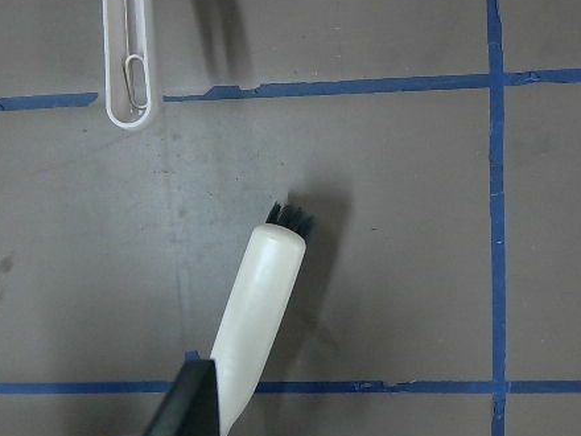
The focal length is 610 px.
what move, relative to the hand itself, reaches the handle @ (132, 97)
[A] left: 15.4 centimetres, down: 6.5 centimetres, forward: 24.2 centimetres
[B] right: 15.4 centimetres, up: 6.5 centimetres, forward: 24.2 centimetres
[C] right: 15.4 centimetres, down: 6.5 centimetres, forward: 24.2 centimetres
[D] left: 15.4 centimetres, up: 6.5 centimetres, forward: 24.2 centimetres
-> [D] left: 15.4 centimetres, up: 6.5 centimetres, forward: 24.2 centimetres
